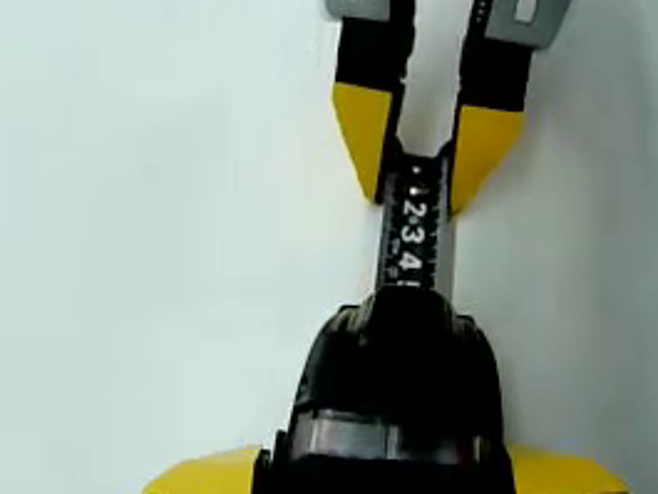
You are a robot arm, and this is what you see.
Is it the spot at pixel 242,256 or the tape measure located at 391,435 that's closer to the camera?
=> the tape measure located at 391,435
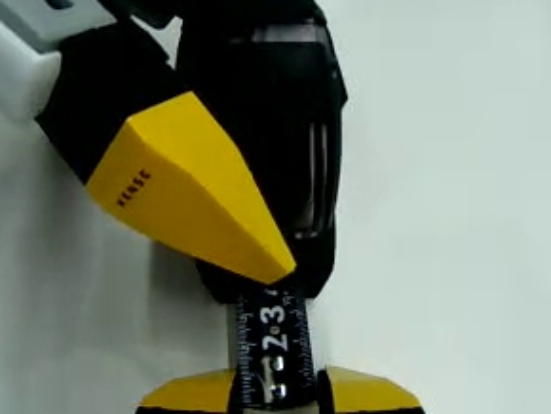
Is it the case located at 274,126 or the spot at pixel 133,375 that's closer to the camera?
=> the case located at 274,126
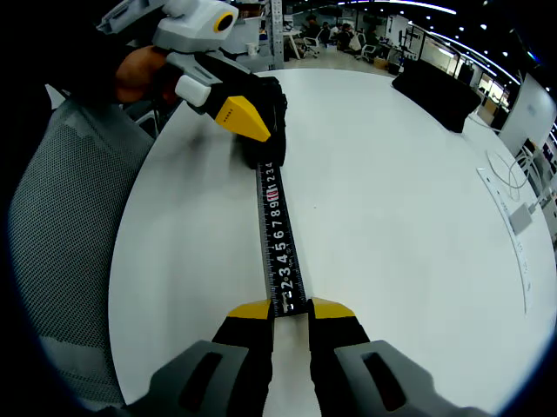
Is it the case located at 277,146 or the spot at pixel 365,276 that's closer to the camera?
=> the spot at pixel 365,276
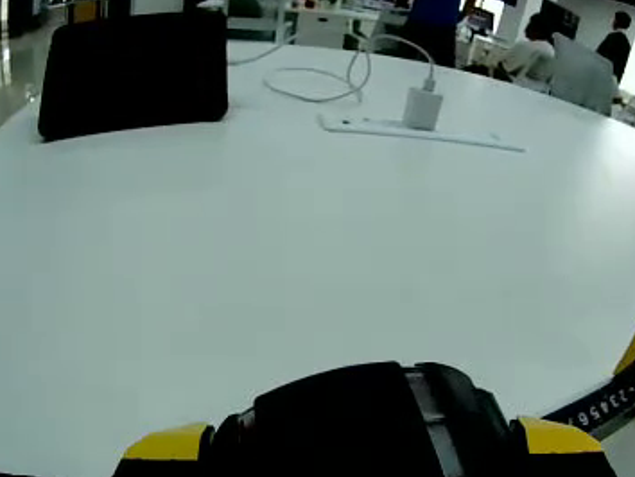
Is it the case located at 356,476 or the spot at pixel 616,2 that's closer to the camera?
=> the case located at 356,476
